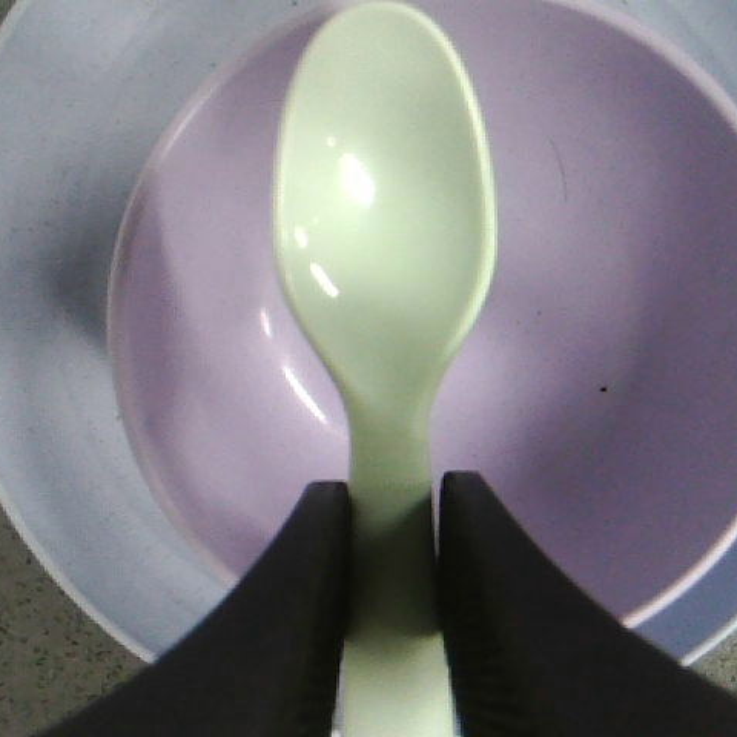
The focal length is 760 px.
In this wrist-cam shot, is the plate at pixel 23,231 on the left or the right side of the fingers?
left
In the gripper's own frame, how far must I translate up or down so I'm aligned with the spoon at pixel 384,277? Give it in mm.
up by 34
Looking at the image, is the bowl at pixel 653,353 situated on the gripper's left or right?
right
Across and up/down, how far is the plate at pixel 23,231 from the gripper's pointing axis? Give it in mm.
left by 90; up by 26
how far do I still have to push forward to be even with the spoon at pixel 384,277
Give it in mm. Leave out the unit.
22
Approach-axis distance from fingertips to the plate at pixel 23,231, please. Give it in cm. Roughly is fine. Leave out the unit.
9
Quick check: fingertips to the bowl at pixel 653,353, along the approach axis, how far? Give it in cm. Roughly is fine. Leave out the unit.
6
